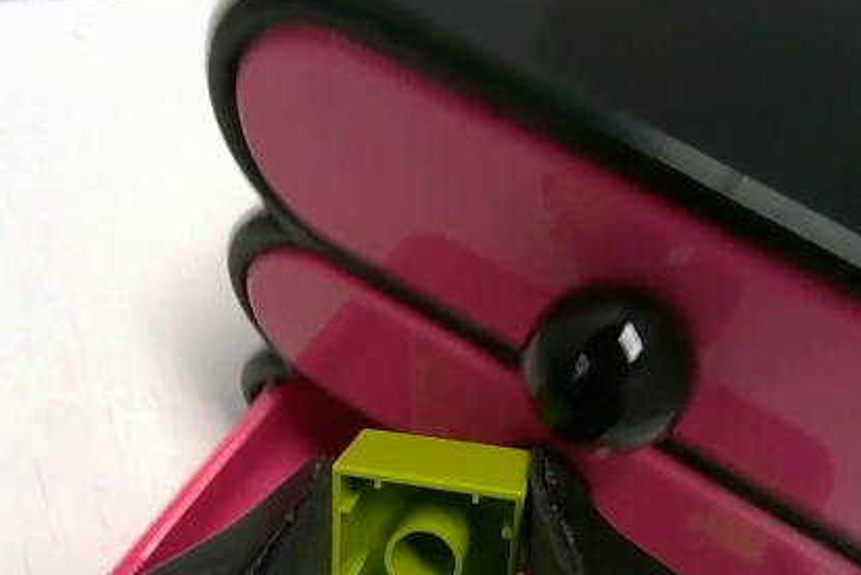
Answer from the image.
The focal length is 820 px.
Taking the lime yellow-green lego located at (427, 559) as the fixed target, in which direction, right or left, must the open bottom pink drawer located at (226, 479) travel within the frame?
right
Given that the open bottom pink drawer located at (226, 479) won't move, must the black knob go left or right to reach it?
left
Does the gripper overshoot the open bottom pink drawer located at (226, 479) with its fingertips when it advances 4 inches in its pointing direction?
yes
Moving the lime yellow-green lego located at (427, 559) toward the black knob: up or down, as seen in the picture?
up
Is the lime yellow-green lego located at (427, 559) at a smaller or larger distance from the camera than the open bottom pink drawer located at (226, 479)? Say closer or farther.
closer
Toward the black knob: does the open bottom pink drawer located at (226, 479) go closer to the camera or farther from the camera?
closer
